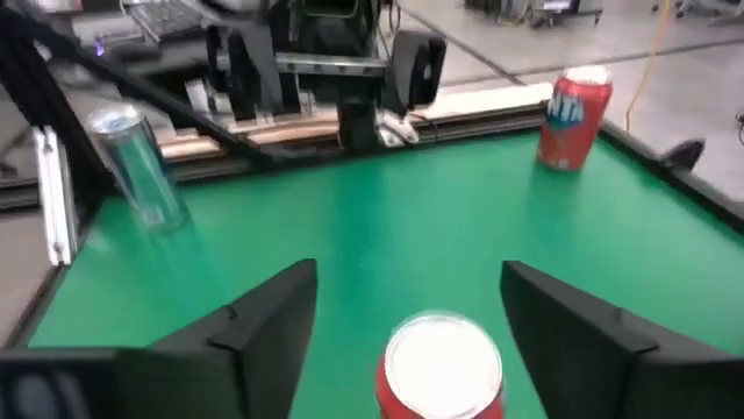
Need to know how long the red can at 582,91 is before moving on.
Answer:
130 millimeters.
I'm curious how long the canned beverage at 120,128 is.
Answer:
145 millimeters.
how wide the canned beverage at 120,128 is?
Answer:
51 millimeters.
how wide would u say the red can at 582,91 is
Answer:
63 millimeters.
